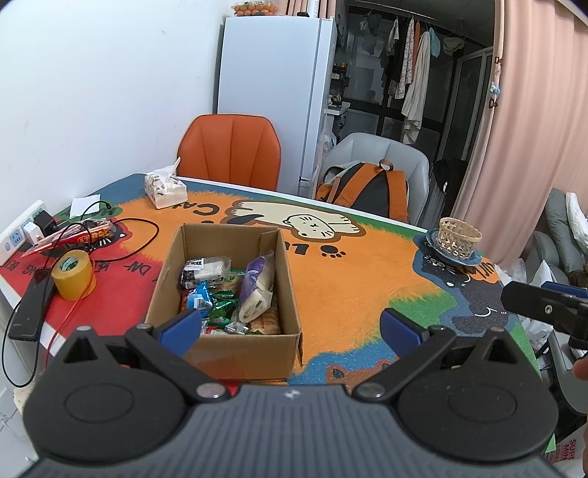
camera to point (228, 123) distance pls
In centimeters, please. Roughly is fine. 118 centimeters
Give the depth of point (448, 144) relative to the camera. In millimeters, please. 2689 millimeters
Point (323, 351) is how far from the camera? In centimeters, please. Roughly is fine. 35 centimeters
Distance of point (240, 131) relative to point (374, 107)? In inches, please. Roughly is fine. 95 inches
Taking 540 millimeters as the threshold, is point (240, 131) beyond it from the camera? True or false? True
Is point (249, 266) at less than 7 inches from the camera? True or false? False
